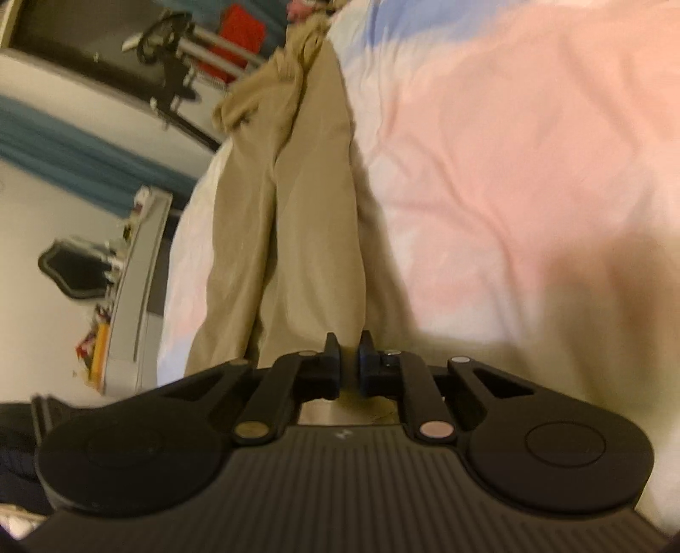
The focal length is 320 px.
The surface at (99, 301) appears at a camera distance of 51.9 inches.
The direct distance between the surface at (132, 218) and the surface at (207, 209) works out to 57.0 inches.
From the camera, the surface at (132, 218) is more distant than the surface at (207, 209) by 40.0 inches.
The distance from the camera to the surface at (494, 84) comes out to 7.0 inches.
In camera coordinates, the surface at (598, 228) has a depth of 4.4 inches.
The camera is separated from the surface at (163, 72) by 54.0 inches.
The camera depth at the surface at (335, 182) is 9.5 inches.
